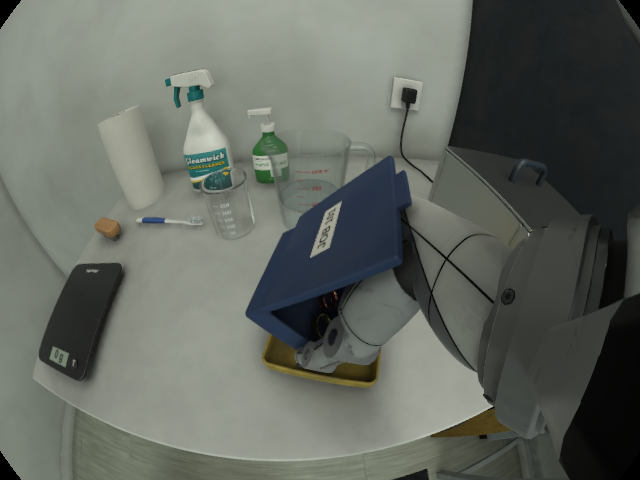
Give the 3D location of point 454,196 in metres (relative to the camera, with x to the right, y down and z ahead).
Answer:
(0.169, -0.055, 0.253)

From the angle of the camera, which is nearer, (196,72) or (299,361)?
(299,361)

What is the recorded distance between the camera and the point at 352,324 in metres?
0.092

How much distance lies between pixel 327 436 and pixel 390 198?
22.7 centimetres

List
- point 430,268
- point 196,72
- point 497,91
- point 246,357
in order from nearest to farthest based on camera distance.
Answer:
point 430,268 < point 246,357 < point 196,72 < point 497,91

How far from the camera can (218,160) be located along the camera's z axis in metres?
0.422

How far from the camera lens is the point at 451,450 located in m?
0.645

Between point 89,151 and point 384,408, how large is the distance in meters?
0.965

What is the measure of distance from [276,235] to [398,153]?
1.484 ft

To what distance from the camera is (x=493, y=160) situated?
244 millimetres

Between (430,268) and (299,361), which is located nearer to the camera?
(430,268)

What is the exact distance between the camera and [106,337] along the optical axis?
8.52 inches

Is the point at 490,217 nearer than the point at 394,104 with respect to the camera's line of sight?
Yes

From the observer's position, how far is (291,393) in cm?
20.5

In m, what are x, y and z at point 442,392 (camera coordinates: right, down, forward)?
(0.139, 0.173, 0.197)

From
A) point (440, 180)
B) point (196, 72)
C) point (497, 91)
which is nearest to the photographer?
point (440, 180)

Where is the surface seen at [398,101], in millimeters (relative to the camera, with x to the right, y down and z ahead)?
(201, -354, 493)

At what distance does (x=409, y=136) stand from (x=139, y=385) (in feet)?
2.549

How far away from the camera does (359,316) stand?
89 millimetres

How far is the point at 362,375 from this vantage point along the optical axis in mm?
218

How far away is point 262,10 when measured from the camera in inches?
12.36

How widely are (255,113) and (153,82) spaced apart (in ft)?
1.078

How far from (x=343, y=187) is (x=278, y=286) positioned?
0.078 m
